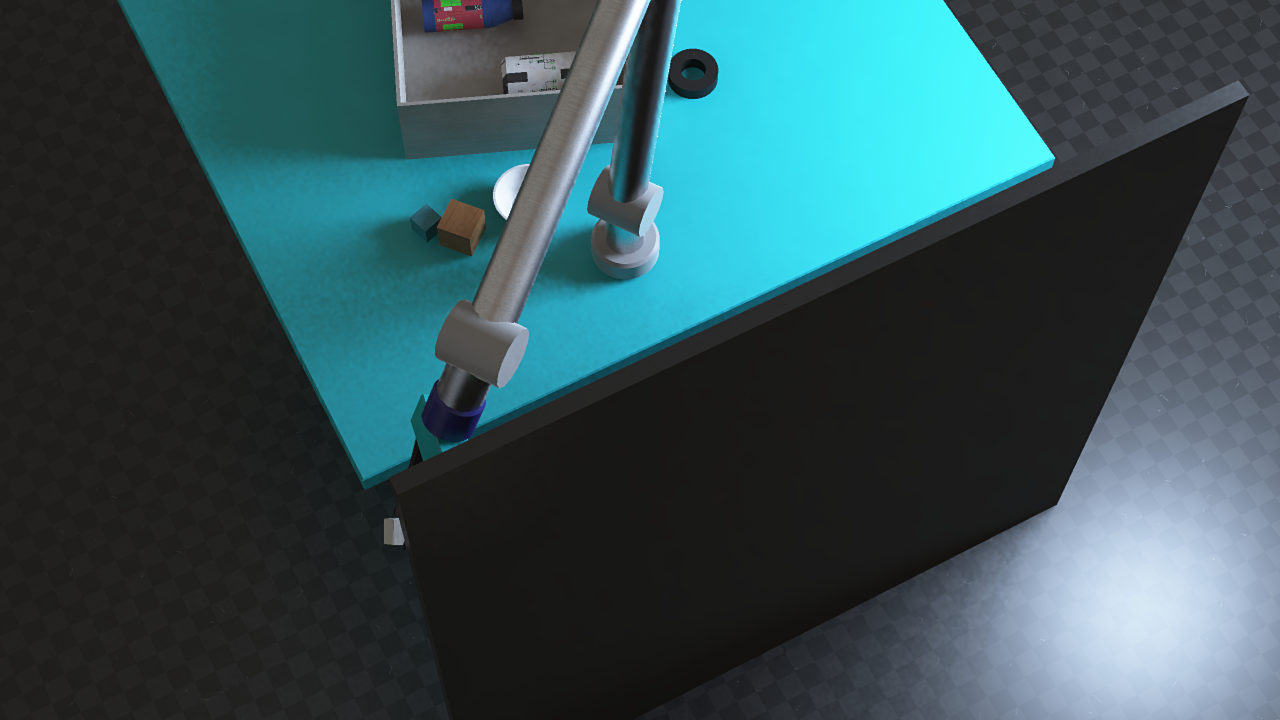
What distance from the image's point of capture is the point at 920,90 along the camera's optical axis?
269.8 cm

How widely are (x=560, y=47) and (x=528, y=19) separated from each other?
5.9 cm

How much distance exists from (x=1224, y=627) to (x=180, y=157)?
1761 millimetres

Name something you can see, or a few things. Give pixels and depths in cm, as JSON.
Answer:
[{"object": "cube", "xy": [461, 227], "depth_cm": 255.7}]

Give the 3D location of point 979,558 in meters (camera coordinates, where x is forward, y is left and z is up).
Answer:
(3.142, -0.496, -0.290)

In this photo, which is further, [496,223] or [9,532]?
[9,532]

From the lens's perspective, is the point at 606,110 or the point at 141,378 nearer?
the point at 606,110

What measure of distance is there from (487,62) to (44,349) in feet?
3.24

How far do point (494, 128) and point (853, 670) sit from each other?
982 millimetres

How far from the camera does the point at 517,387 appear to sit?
8.241ft

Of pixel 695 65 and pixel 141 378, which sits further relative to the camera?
pixel 141 378

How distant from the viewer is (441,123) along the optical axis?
258.4cm

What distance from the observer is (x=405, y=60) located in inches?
106.68

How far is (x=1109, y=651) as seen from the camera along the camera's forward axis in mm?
3080

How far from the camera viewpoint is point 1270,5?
358.0 centimetres

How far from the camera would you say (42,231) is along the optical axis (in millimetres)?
3375

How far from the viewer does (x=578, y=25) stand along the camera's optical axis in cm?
273.5

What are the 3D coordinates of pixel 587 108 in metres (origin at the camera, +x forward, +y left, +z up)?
(2.049, 0.050, 0.240)
